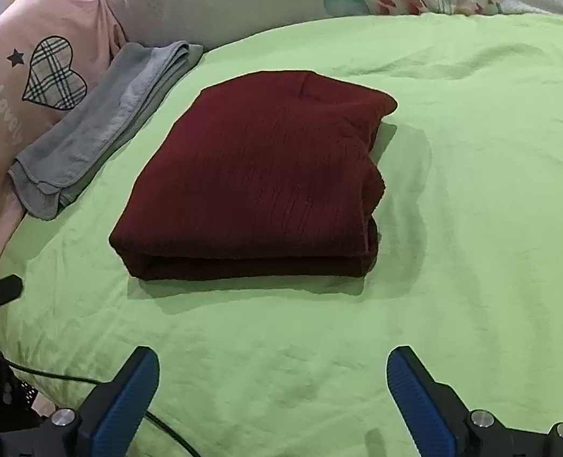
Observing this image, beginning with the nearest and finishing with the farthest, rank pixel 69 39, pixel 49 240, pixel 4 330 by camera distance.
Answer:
1. pixel 4 330
2. pixel 49 240
3. pixel 69 39

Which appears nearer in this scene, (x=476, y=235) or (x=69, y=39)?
(x=476, y=235)

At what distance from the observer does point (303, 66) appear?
0.477m

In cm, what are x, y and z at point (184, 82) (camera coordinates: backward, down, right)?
(-62.5, -30.7, -19.6)

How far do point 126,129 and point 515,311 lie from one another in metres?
0.663

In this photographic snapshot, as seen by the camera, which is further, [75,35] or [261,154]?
[75,35]

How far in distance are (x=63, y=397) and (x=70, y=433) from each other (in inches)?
11.09

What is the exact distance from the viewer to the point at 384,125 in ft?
1.116

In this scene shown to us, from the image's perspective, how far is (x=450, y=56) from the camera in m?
0.372

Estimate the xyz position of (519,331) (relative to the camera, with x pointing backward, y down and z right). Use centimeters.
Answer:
(-14.4, 5.3, 13.3)

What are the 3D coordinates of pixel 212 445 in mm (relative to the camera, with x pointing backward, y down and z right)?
(-177, 138, -44)

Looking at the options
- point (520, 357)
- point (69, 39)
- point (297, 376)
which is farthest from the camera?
point (69, 39)

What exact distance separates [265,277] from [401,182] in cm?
14.1

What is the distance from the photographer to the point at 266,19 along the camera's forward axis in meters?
0.596

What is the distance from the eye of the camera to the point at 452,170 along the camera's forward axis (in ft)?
0.837

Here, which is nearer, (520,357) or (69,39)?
(520,357)

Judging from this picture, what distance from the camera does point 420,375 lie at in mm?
93

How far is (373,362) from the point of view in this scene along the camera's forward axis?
17.8 centimetres

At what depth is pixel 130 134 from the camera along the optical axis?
59.2cm

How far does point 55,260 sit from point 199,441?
14.15 inches

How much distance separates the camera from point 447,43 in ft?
1.272

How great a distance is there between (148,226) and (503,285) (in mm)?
257

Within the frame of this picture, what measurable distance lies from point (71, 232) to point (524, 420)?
542 mm
